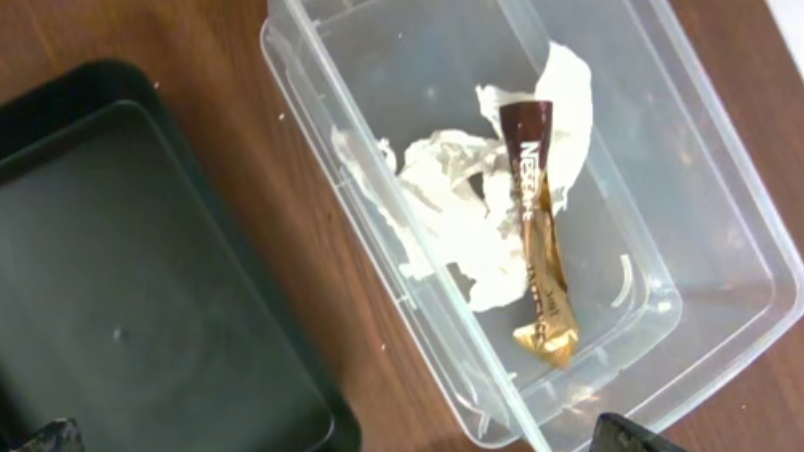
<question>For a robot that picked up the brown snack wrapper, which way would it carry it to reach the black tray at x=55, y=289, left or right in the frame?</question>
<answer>left</answer>
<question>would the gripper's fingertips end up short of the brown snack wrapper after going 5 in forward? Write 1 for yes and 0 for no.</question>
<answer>1</answer>
